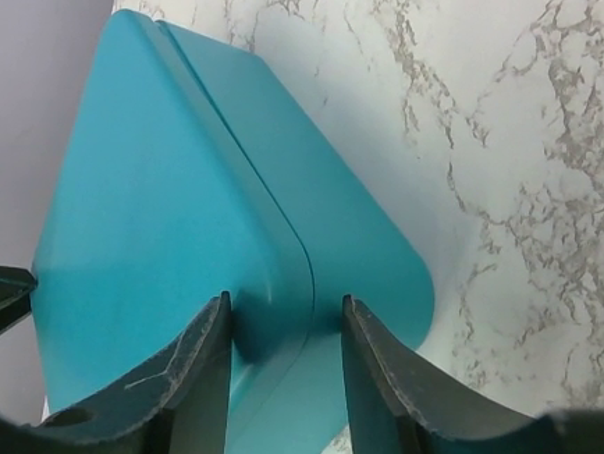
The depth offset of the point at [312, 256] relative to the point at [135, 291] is -2.0 in.
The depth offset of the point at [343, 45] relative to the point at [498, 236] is 2.5 in.
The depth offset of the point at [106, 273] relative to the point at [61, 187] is -2.3 in.
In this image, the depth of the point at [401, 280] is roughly 6.6 in.
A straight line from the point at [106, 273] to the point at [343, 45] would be 5.4 in long.
